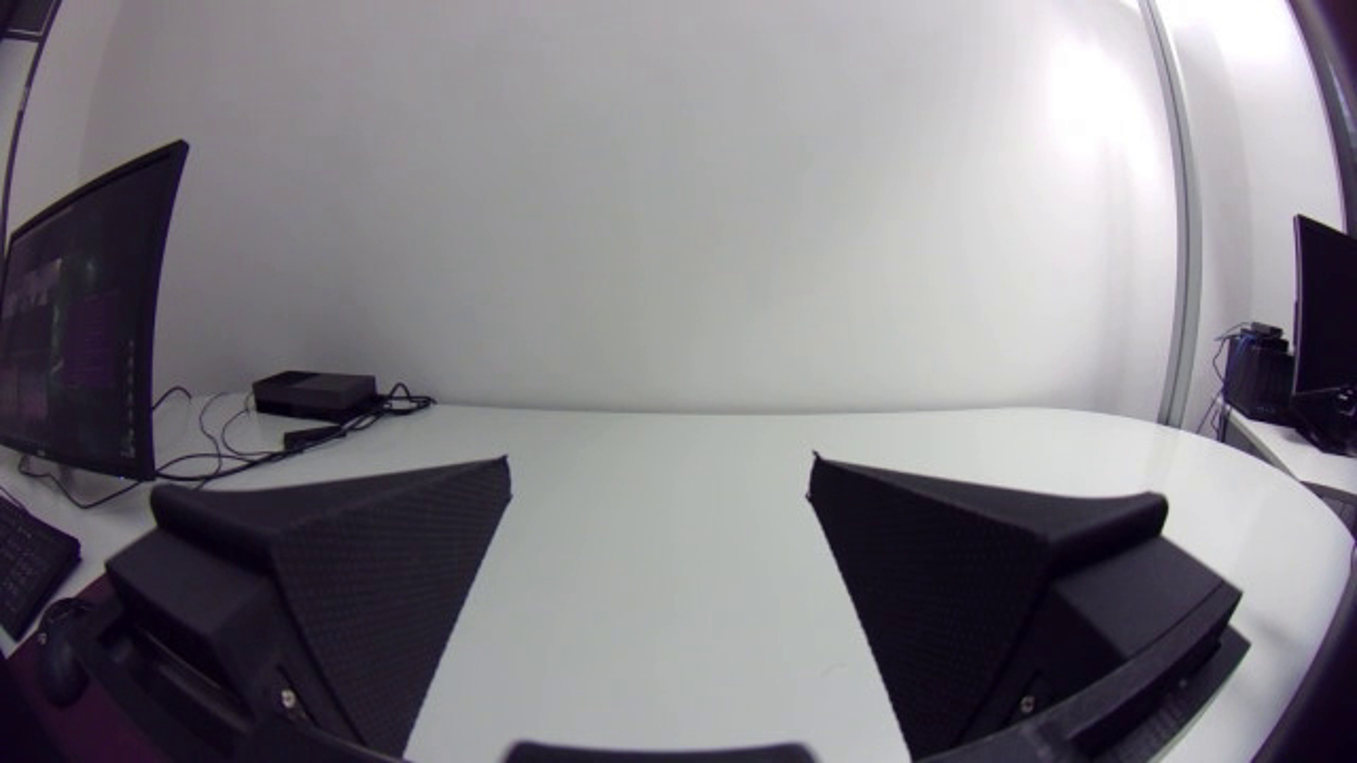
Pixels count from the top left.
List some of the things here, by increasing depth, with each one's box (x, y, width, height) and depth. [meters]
1. black electronic device: [252, 371, 128, 53], 0.660 m
2. black cable: [157, 382, 280, 105], 0.779 m

